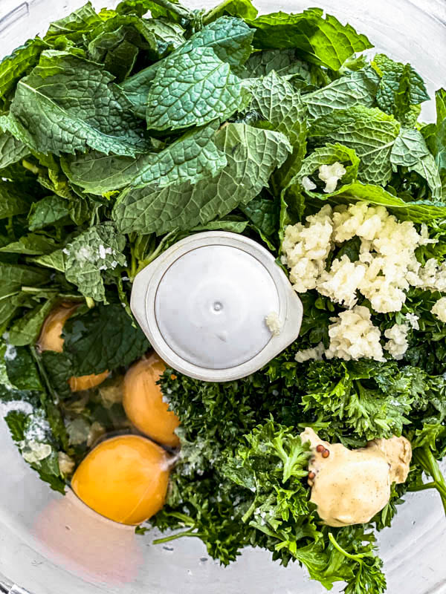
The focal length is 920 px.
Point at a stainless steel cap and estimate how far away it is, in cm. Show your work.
Pixel: (215, 307)
Endpoints: (132, 292), (300, 320)
Apparent size = sqrt((300 - 132)^2 + (320 - 292)^2) = 170 px
Real size: about 6.2 cm
Depth = focal length * real size / apparent size = 920 * 6.2 / 170 = 33.6 cm
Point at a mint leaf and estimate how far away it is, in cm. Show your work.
Pixel: (207, 192)
Endpoints: (121, 231), (288, 142)
Apparent size = sqrt((288 - 121)^2 + (231 - 142)^2) = 189 px
Real size: about 6.7 cm
Depth = focal length * real size / apparent size = 920 * 6.7 / 189 = 32.6 cm
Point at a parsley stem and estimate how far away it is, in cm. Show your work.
Pixel: (175, 536)
Endpoints: (152, 542), (198, 532)
Apparent size = sqrt((198 - 152)^2 + (542 - 532)^2) = 47 px
Real size: about 2.0 cm
Depth = focal length * real size / apparent size = 920 * 2.0 / 47 = 39.1 cm
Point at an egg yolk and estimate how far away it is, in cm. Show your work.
Pixel: (123, 479)
Endpoints: (72, 488), (169, 471)
Apparent size = sqrt((169 - 72)^2 + (488 - 471)^2) = 98 px
Real size: about 4.1 cm
Depth = focal length * real size / apparent size = 920 * 4.1 / 98 = 38.5 cm
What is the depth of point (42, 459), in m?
0.396
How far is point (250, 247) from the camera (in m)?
0.337
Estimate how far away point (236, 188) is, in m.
0.328
